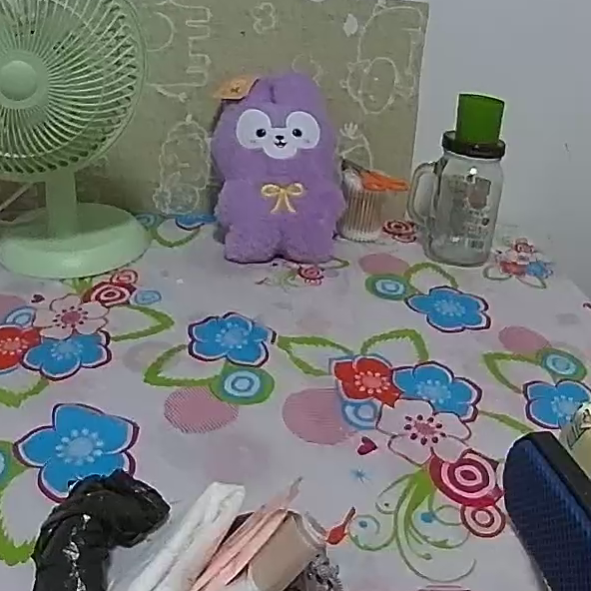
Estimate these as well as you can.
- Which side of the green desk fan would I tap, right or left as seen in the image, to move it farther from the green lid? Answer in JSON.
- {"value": "right"}
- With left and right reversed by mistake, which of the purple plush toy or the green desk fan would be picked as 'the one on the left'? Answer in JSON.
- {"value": "the purple plush toy"}
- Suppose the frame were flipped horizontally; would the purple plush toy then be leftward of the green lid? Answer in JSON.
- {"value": "no"}
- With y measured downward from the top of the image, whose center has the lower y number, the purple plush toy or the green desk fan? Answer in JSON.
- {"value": "the green desk fan"}
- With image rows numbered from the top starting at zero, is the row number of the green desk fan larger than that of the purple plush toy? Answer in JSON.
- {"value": "no"}
